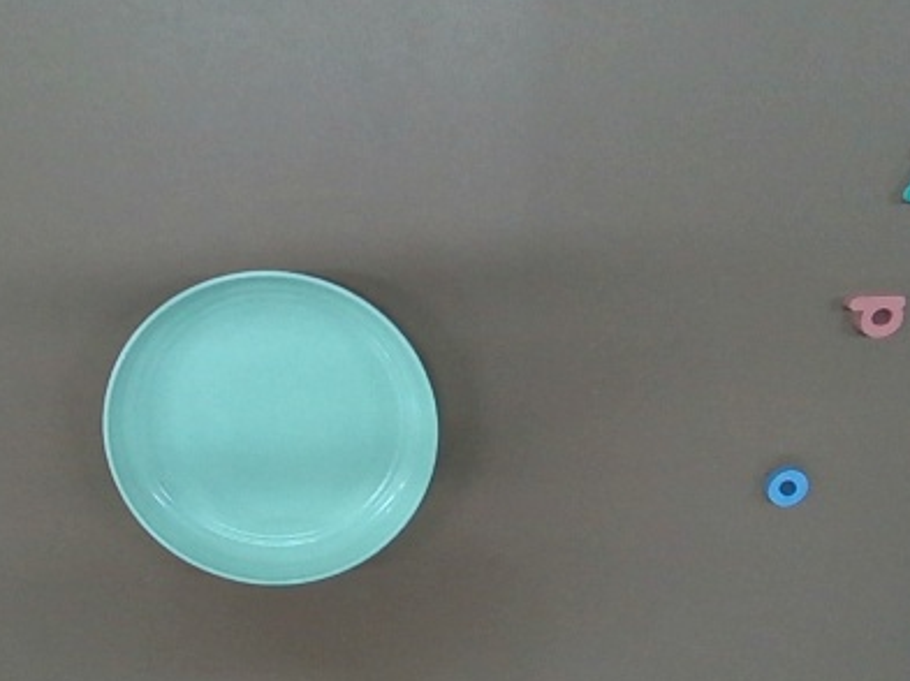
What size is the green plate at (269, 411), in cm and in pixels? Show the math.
Real size ≈ 19.7 cm
Edge pixels: (105, 428), (436, 428)
Apparent size = 436 − 105 = 331 px
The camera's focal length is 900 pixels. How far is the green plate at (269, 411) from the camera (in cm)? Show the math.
Distance from the camera = focal length × real size ÷ apparent size = 900 × 19.7 ÷ 331 = 53.6 cm
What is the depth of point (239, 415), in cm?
55.0
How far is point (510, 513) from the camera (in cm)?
57.6
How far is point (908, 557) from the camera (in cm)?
58.5
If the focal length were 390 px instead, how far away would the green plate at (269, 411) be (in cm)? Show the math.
Distance from the camera = focal length × real size ÷ apparent size = 390 × 19.7 ÷ 331 = 23.2 cm
